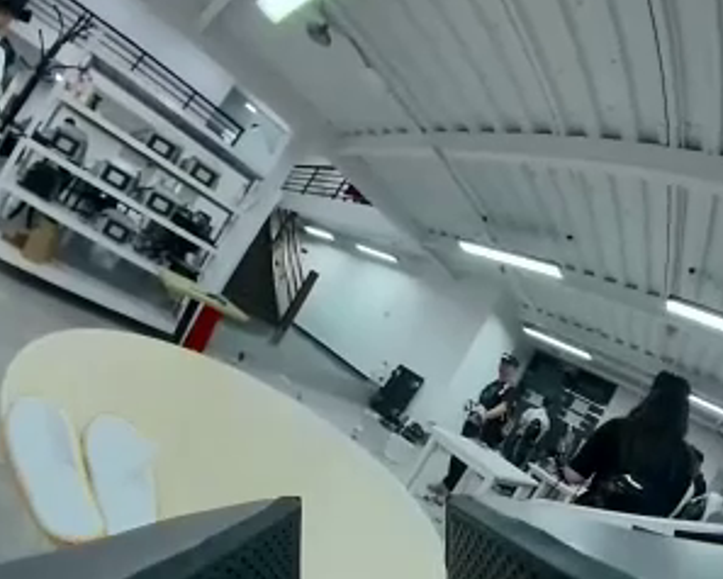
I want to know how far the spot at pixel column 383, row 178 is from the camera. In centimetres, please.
473.9
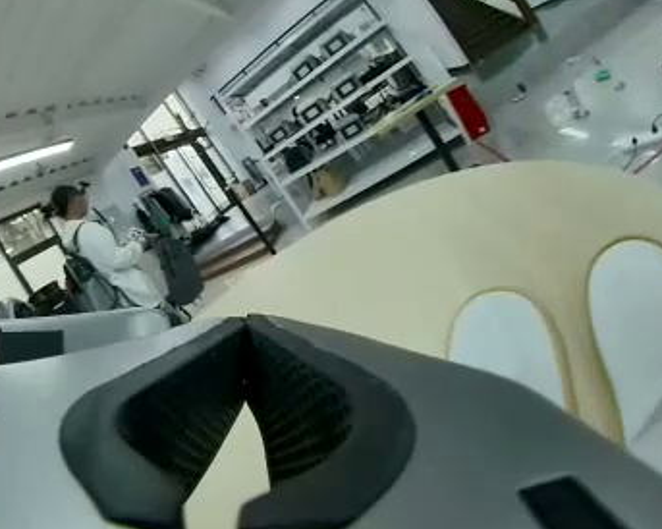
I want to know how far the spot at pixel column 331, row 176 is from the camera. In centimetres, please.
318.7
